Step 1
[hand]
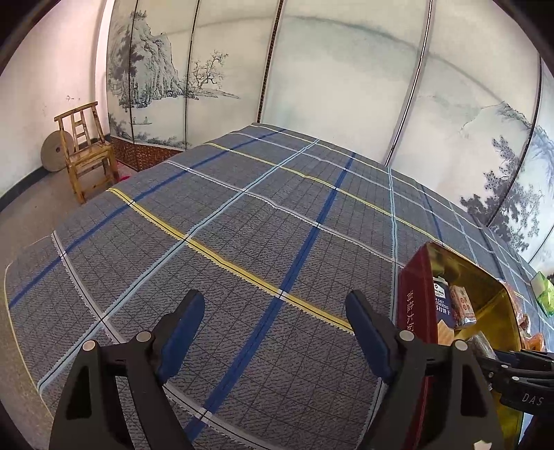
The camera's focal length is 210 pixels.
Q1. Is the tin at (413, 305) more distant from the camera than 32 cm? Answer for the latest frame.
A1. no

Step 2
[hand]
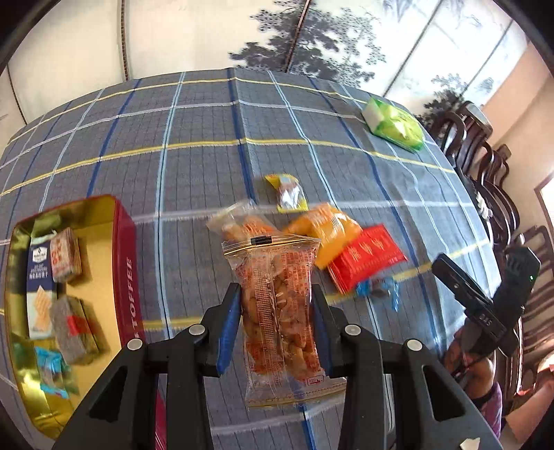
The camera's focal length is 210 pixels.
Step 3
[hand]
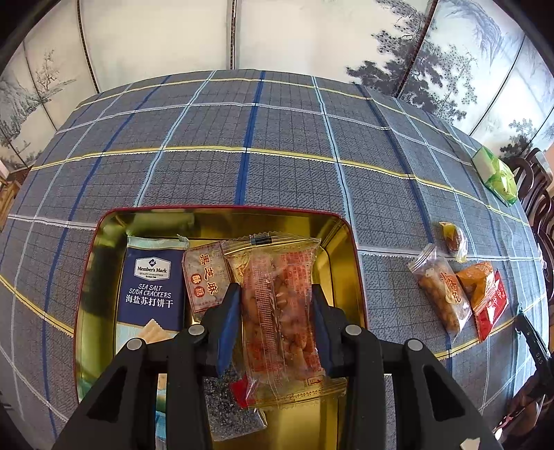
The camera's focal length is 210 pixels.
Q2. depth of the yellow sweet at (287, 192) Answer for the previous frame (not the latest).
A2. Judging by eye, the yellow sweet at (287, 192) is 22.5 cm from the camera.

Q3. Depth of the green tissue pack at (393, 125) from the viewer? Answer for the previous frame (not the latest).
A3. The green tissue pack at (393, 125) is at a depth of 34.0 cm.

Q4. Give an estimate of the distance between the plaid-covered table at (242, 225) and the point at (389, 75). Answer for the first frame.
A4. Going straight from the plaid-covered table at (242, 225) to the point at (389, 75) covers 66.7 cm.

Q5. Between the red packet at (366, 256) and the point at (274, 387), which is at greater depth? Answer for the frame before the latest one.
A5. Of the red packet at (366, 256) and the point at (274, 387), the one sitting further away is the red packet at (366, 256).

